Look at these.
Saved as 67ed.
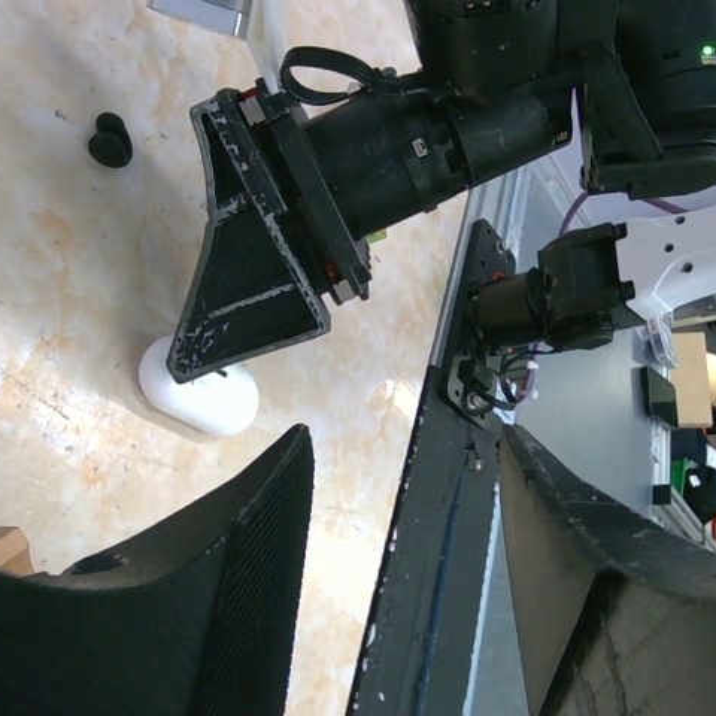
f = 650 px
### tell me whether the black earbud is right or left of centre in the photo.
left

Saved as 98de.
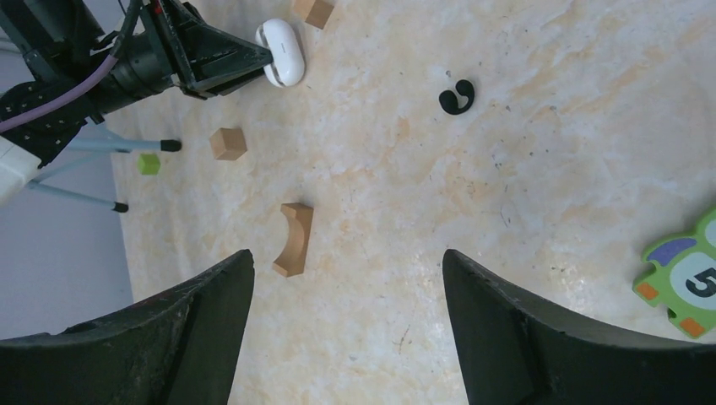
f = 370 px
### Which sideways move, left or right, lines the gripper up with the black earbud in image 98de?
right

